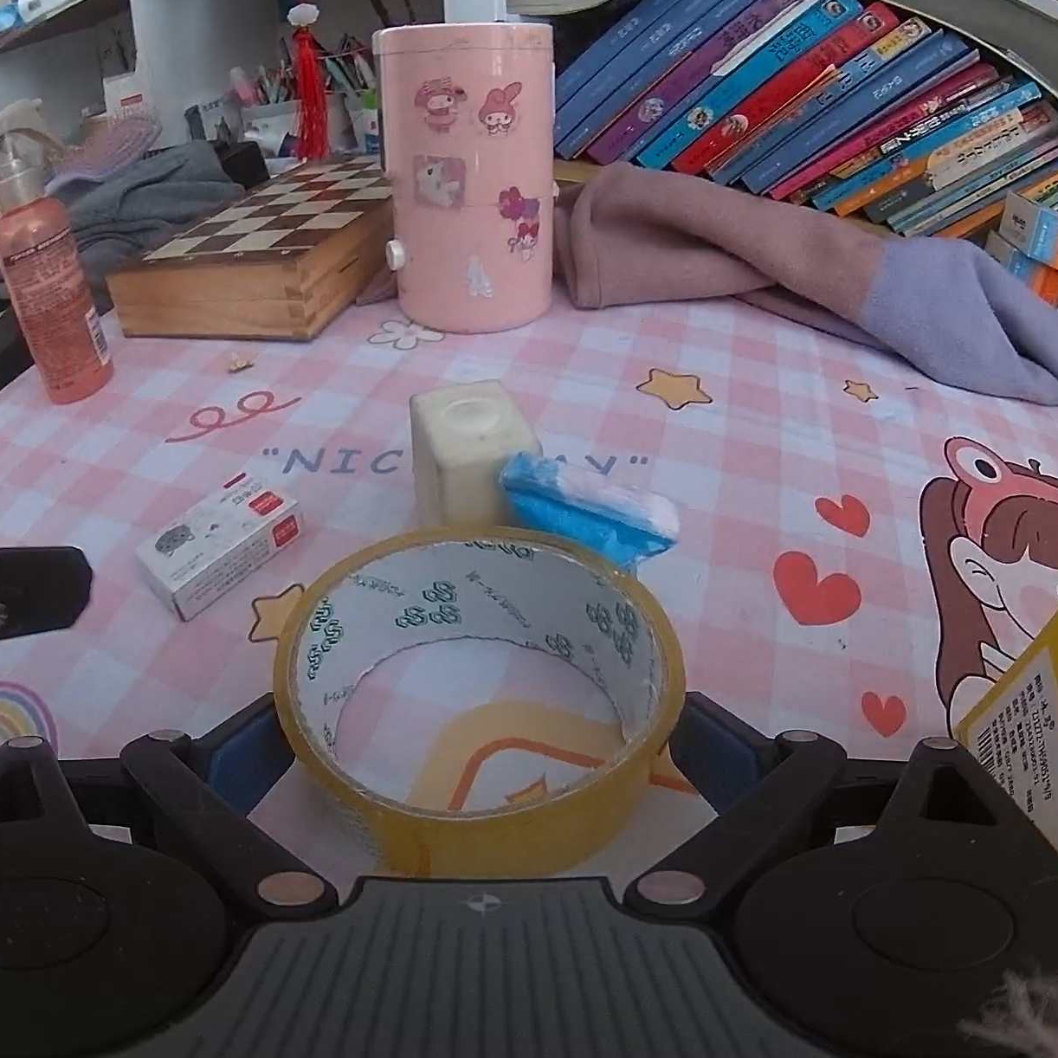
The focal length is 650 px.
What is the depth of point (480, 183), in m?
0.27
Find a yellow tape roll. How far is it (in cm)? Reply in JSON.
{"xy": [431, 585], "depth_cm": 15.9}
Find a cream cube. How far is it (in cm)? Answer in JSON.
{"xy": [465, 429], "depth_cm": 17.7}
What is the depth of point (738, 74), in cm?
35.9
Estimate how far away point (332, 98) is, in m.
0.56
